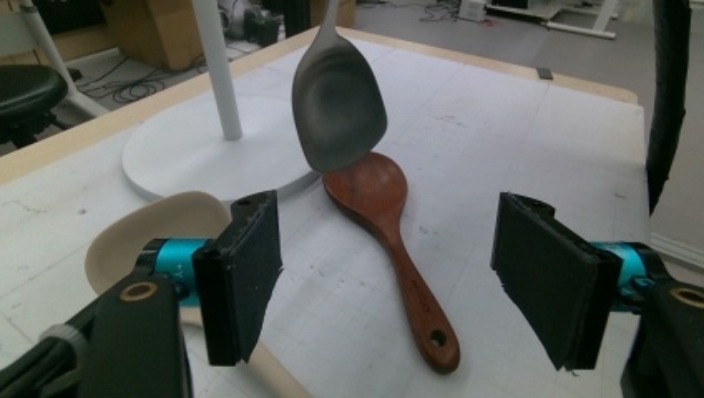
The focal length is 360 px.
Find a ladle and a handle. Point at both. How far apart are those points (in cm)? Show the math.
Ladle: at (336, 98), depth ~ 22.7 cm
Handle: at (430, 327), depth ~ 21.5 cm
Gap in the image plane ~ 15.1 cm
Depth gap = 22.7 - 21.5 = 1.2 cm
Straight-line distance = sqrt(gap in the image plane**2 + depth gap**2) = sqrt(15.1**2 + 1.2**2) = 15.1 cm
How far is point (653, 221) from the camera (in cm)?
128.1
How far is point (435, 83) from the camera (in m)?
0.514
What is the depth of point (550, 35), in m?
2.892
